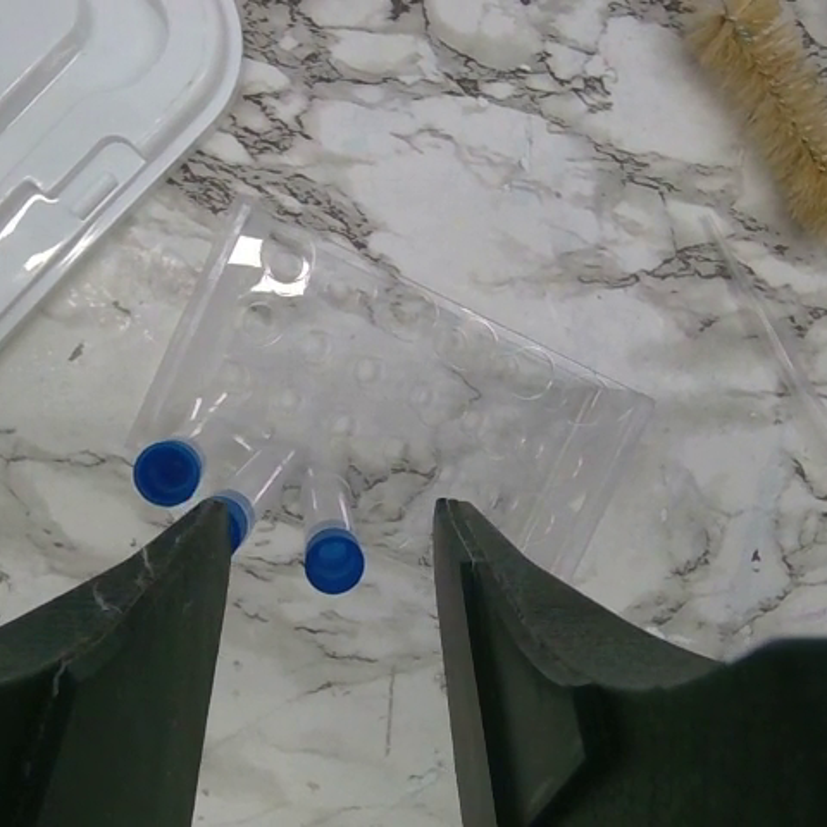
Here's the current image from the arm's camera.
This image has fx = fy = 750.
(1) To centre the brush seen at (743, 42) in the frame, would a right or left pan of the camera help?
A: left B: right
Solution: B
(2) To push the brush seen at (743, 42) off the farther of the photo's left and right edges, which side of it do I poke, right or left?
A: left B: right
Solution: B
